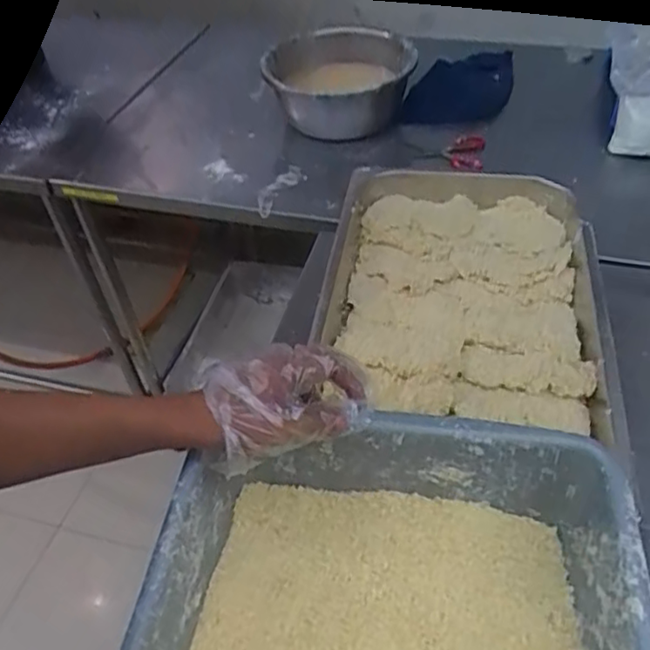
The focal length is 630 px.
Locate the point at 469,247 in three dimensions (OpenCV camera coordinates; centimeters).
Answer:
(20.0, -10.8, 87.2)

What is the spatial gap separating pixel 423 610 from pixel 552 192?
613mm

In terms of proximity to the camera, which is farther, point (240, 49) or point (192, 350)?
point (192, 350)

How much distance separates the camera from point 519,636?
481mm

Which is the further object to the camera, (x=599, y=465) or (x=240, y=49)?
(x=240, y=49)

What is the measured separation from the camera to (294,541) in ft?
1.792

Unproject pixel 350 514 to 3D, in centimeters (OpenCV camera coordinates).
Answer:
(2.3, 16.7, 55.5)

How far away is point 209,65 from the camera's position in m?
1.207

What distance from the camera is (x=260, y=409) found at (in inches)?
18.46

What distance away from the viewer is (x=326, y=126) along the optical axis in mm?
1092

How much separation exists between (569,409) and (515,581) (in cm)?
21.1

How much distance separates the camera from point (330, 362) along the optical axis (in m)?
0.507

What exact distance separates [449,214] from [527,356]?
0.997ft

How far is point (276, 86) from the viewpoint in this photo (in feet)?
3.653

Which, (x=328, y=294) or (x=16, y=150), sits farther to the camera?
(x=16, y=150)

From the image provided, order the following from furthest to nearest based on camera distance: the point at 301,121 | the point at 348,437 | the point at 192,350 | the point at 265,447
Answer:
1. the point at 192,350
2. the point at 301,121
3. the point at 348,437
4. the point at 265,447

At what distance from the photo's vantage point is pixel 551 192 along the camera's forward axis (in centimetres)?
88.5

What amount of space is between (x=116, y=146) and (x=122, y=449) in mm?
1092

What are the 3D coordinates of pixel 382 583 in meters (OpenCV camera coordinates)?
(0.047, 0.212, 0.515)

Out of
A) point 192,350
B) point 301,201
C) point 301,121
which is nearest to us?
point 301,201

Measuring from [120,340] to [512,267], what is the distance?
1010mm

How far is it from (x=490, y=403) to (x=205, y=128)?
832 millimetres

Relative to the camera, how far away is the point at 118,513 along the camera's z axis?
1.553m
